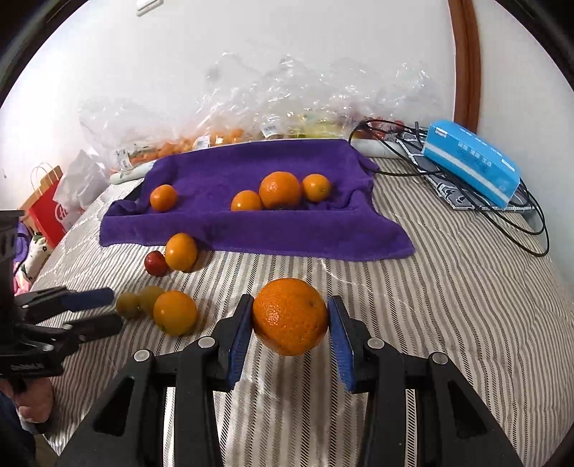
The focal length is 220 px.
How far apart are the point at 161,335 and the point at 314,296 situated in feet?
0.42

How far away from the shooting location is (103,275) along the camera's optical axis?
19.9 centimetres

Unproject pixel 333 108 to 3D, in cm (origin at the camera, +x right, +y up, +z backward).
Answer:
(8.1, 26.3, -36.4)

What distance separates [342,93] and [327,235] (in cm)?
37.6

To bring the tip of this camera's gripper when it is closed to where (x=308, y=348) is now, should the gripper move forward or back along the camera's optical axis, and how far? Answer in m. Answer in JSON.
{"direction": "back", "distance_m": 0.029}

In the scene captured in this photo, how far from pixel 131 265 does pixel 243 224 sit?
15.1 cm

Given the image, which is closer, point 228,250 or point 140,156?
point 228,250

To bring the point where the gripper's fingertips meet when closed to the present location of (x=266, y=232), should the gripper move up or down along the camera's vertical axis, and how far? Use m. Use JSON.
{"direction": "up", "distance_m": 0.047}

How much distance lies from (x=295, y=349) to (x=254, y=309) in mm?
29

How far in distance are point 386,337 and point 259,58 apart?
1.818 feet

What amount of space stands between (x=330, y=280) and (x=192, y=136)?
0.48 metres

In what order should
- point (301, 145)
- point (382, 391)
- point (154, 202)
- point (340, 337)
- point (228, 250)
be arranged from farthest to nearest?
point (301, 145) > point (154, 202) > point (228, 250) > point (340, 337) > point (382, 391)

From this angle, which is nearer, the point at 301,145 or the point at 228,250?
the point at 228,250

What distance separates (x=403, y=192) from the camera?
257 mm

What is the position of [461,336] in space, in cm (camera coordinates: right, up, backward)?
(12.5, -6.8, -11.6)

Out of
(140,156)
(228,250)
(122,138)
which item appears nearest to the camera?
(228,250)

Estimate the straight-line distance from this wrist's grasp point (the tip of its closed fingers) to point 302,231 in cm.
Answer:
7.1

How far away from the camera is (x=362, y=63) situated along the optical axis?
0.36 metres

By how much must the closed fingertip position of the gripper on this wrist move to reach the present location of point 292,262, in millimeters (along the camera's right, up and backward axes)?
(-1, 21, -62)

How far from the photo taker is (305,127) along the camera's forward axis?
0.35 metres

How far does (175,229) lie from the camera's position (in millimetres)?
207

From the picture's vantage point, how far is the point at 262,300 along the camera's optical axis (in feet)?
0.35

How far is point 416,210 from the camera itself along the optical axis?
22.7cm

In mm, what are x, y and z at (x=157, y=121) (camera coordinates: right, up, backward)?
(-323, 295, -401)

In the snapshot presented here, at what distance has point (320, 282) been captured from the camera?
6.76 inches

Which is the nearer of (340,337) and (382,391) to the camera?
(382,391)

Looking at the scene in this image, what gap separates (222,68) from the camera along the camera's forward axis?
1.214 feet
